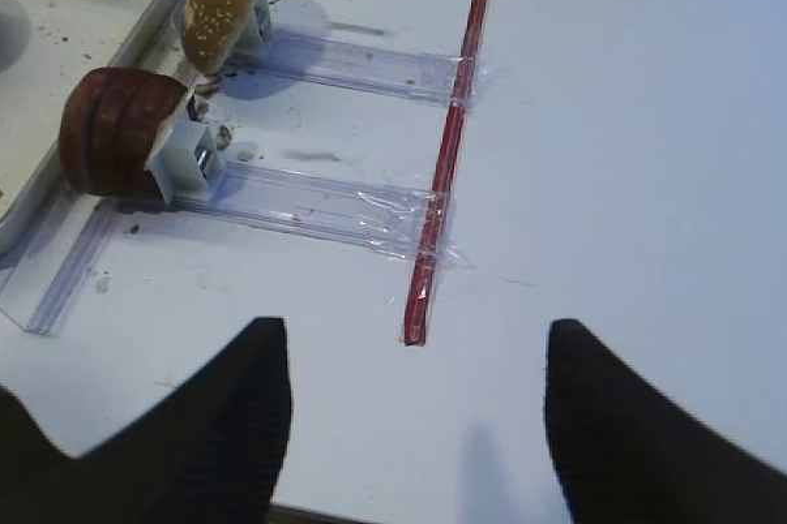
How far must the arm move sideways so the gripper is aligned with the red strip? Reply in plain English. From here, 1.9 cm to the right.
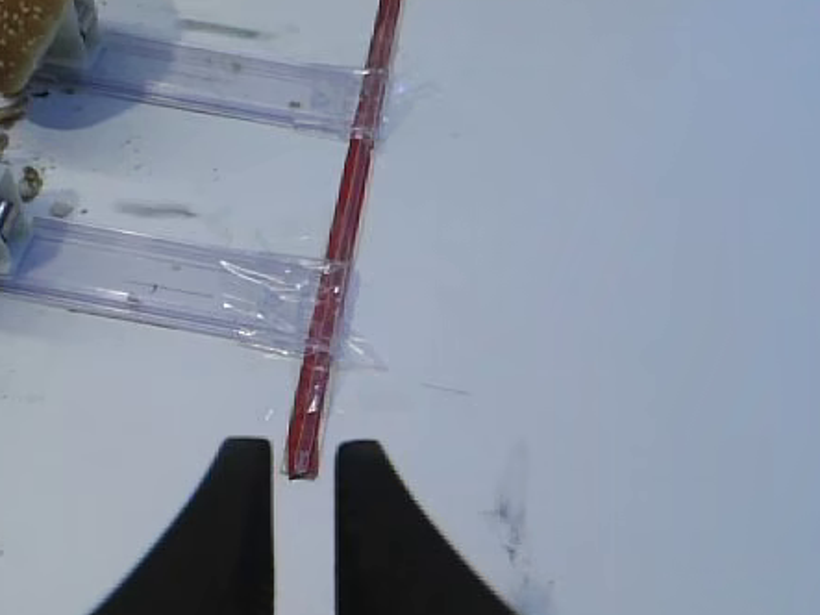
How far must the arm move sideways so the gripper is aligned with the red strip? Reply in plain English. From here, 0.3 cm to the right.
